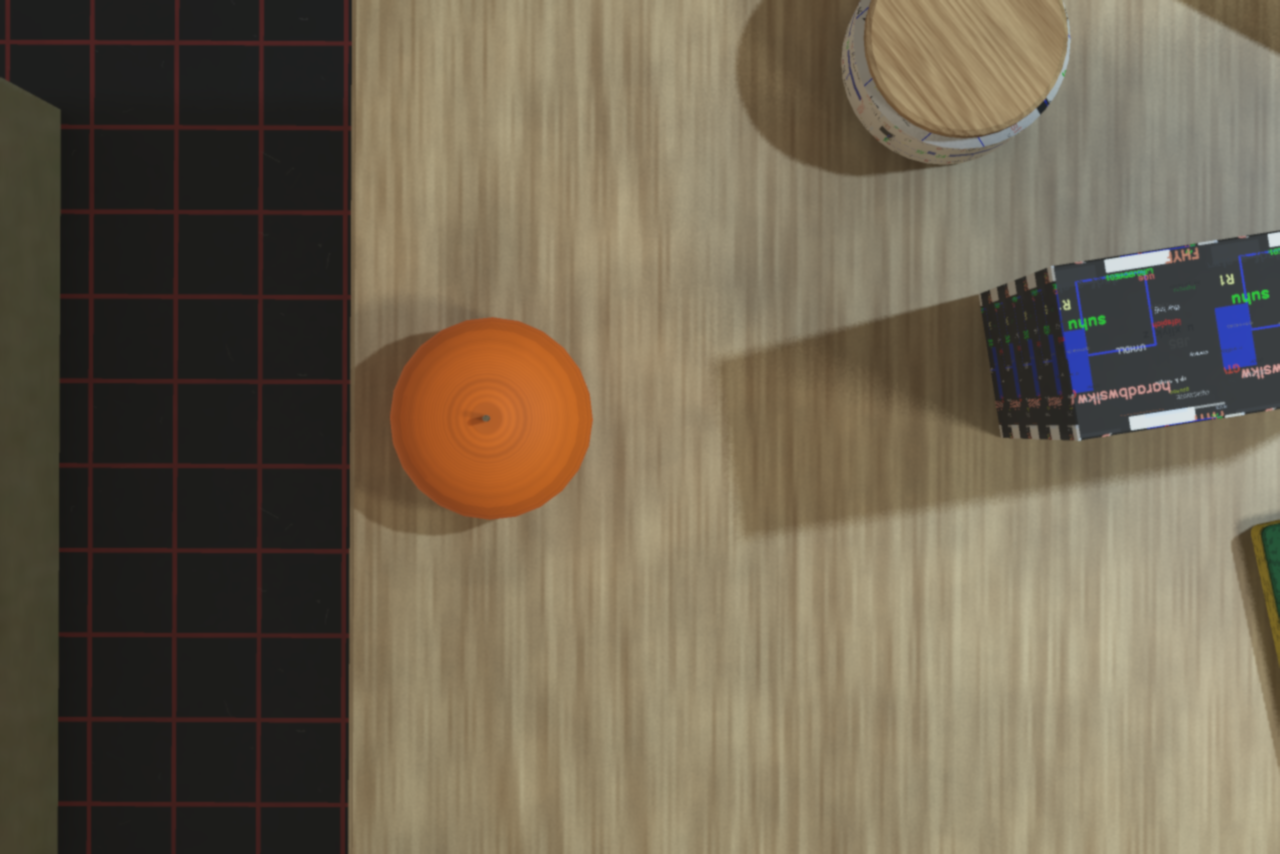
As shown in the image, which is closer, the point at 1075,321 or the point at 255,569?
the point at 1075,321

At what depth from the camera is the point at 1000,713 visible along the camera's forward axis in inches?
49.32

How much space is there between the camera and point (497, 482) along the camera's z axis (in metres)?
1.18

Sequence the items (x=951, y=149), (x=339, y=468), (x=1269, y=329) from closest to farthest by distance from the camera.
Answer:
(x=1269, y=329) → (x=951, y=149) → (x=339, y=468)

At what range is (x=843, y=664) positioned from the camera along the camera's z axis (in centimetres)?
125.3

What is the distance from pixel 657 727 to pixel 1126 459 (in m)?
0.23

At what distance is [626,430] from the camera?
1253 millimetres

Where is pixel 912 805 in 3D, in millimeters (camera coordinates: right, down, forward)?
(113, 158, 1253)

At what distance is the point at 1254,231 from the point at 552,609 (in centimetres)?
33.2

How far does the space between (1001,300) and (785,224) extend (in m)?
0.11

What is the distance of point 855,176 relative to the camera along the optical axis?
1.25m

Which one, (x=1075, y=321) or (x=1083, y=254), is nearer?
(x=1075, y=321)

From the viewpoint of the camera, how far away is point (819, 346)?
125.3cm

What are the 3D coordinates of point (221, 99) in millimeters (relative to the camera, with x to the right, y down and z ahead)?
(-276, -216, 1983)

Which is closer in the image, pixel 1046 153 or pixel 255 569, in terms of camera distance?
pixel 1046 153

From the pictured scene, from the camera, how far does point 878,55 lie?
1.16m

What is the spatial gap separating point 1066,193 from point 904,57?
0.431 ft

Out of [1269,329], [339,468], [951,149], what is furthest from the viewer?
[339,468]

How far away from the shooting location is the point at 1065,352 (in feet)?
3.38

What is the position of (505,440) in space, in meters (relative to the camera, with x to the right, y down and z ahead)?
(-0.053, 0.005, 1.179)

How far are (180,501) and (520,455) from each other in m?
0.84

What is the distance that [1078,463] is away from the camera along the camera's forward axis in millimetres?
1253

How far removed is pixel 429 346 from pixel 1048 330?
0.873 ft
